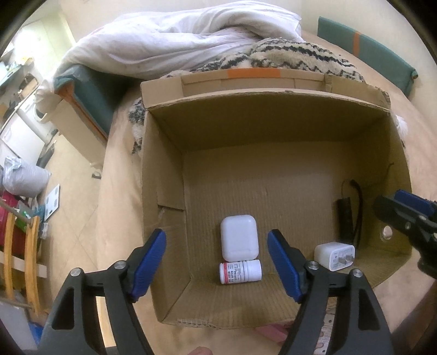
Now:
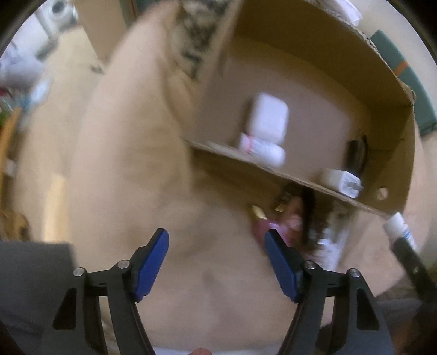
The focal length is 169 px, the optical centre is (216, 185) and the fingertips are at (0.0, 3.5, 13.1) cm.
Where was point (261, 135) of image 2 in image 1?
[235, 259]
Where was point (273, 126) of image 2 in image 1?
[243, 248]
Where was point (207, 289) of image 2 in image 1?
out of view
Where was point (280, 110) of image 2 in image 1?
[246, 225]
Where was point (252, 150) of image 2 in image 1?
[230, 278]
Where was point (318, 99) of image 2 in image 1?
[286, 182]
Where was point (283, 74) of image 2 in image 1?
[246, 177]
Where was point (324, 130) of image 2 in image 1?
[303, 211]
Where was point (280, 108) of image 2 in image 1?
[245, 224]
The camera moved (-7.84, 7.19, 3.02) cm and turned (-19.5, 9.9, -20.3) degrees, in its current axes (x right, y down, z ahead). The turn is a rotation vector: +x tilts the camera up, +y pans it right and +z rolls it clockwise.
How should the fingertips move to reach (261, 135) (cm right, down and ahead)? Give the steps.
In image 1: (235, 259)
Lens distortion: small
Corrected for the turn = (235, 259) rotated by (19.5, -9.9, 20.3) degrees = (191, 195)
Shift in x = 191 - 261 = -70 px
Pixels from centre = 191 - 216 = -25 px
Depth = (focal length * move right - pixels from centre * move ahead) / shift = (169 * (-7.84) - (-25) * 3.02) / (-70) = (-1324.96 - (-75.5)) / (-70) = -1249.46 / (-70) = 17.8 cm
Right of the camera ≈ 5.0 cm
Down from the camera ≈ -5.6 cm
Offset = (right, down, depth) - fingertips = (5.0, -5.6, 17.8) - (0.0, 3.5, 13.1) = (5.0, -9.1, 4.7) cm
If I closed now, would that point be between the fingertips? no
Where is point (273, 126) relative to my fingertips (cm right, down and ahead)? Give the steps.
In image 1: (243, 248)
Lens distortion: small
Corrected for the turn = (243, 248) rotated by (19.5, -9.9, 20.3) degrees = (201, 189)
Shift in x = 201 - 273 = -72 px
Pixels from centre = 201 - 216 = -15 px
Depth = (focal length * move right - pixels from centre * move ahead) / shift = (169 * (-7.84) - (-15) * 3.02) / (-72) = (-1324.96 - (-45.3)) / (-72) = -1279.66 / (-72) = 17.8 cm
Right of the camera ≈ 6.5 cm
Down from the camera ≈ -6.8 cm
Offset = (right, down, depth) - fingertips = (6.5, -6.8, 17.8) - (0.0, 3.5, 13.1) = (6.5, -10.3, 4.7) cm
If I closed now, would that point be between the fingertips? no
